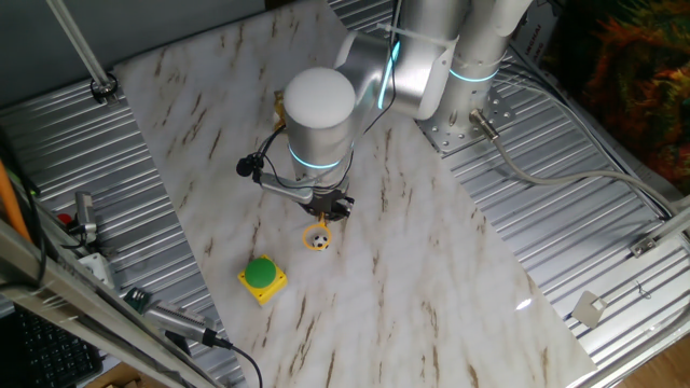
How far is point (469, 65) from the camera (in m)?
1.051
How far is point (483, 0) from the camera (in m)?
0.909
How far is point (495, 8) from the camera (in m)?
0.901
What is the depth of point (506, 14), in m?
0.911
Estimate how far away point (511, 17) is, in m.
0.935
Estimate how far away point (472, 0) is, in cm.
93.3
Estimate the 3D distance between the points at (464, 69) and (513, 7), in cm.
18.7
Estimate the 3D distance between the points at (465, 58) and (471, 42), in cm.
4.5
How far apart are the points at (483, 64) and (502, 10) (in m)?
0.158
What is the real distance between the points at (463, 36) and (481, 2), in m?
0.097
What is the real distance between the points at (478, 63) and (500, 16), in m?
0.136
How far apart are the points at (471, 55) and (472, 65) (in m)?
0.027
